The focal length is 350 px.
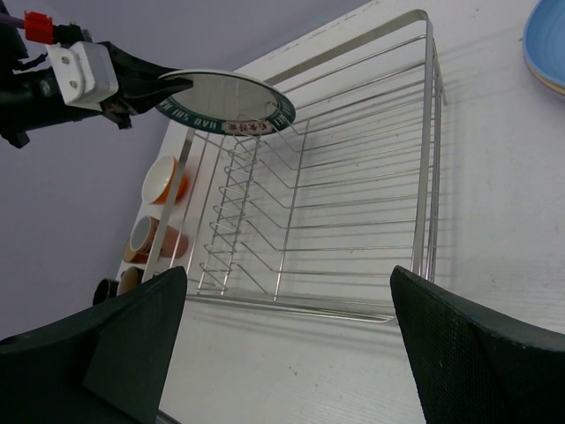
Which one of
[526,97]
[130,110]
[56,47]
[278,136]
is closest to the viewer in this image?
[56,47]

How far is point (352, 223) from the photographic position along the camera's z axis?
1.406 feet

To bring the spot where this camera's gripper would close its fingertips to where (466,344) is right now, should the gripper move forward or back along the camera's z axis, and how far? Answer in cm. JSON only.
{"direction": "back", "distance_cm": 6.7}

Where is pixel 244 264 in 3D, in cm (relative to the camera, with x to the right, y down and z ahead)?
(-7.0, 7.2, 53.5)

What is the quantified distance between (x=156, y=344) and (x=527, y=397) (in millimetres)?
102

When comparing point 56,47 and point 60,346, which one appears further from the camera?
point 56,47

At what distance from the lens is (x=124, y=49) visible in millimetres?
868

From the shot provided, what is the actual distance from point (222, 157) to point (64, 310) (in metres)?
0.509

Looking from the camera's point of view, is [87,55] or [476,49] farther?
[476,49]

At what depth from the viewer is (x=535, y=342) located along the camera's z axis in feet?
0.217

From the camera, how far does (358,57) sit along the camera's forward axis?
53.6cm

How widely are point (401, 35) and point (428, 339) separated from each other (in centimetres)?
50.3

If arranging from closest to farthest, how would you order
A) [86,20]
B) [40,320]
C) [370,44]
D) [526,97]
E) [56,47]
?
[56,47] < [526,97] < [370,44] < [40,320] < [86,20]

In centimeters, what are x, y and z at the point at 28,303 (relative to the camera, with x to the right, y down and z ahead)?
(-55.5, 18.3, 72.9)

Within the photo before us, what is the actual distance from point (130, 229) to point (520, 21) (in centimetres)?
88.0

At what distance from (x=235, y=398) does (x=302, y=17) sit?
0.671 metres

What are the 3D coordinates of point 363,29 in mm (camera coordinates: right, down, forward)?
(118, -301, 552)

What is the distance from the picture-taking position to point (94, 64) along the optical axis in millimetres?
292

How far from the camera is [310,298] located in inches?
17.06

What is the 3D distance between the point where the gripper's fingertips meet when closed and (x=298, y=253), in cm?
32.4

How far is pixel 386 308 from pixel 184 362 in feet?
1.151

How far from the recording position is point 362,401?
0.348 meters

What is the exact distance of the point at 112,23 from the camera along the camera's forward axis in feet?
2.598

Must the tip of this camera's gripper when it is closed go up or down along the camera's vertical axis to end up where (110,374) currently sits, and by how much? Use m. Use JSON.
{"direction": "down", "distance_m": 0.021}

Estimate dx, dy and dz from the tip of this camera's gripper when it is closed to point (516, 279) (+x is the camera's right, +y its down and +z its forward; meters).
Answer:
(0.200, 0.036, 0.150)

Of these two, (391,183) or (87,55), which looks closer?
(87,55)

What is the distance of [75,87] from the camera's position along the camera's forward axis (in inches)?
11.62
